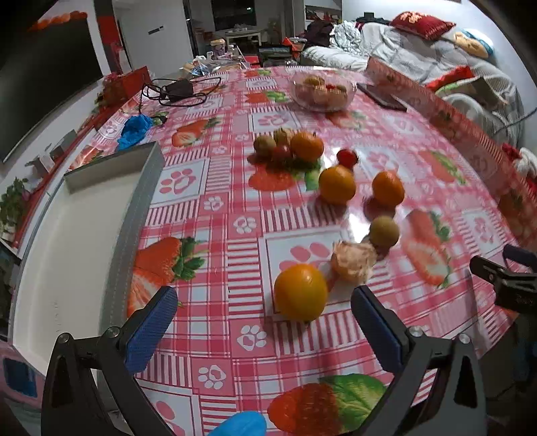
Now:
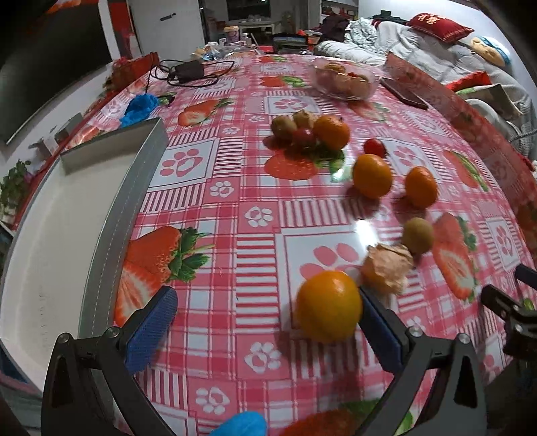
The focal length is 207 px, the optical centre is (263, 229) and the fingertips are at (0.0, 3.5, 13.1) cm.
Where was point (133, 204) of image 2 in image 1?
[138, 220]
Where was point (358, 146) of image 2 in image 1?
[333, 156]
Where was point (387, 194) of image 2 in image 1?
[353, 198]
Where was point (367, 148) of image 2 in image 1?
[339, 158]
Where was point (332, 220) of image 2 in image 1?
[306, 224]
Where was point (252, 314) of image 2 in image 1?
[241, 303]
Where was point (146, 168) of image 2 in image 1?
[147, 187]
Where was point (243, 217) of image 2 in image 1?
[231, 226]
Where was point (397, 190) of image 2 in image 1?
[367, 193]
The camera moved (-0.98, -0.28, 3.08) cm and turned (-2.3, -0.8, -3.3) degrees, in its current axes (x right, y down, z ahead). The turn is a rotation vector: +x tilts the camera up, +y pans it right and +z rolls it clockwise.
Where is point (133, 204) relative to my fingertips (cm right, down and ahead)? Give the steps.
Match in image 1: (138, 220)
Lens distortion: too large to triangulate
Depth by eye ≈ 14.6 cm
Right of the camera ≈ -10.8 cm
Down from the camera ≈ -2.0 cm
From the fingertips = (right, down, depth) - fingertips = (-10.8, -2.0, 14.6) - (0.0, 3.5, 13.1) = (-10.8, -5.5, 1.5) cm
If I closed now, would that point be between the fingertips? no
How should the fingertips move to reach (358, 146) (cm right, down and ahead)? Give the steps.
Match in image 1: (333, 156)
Lens distortion: too large to triangulate
Depth by eye ≈ 19.2 cm
Right of the camera ≈ 10.2 cm
Down from the camera ≈ -8.8 cm
From the fingertips = (right, down, depth) - fingertips = (10.2, -8.8, 19.2) - (0.0, 3.5, 13.1) = (10.2, -12.3, 6.1) cm
If I closed now, would that point be between the fingertips? no
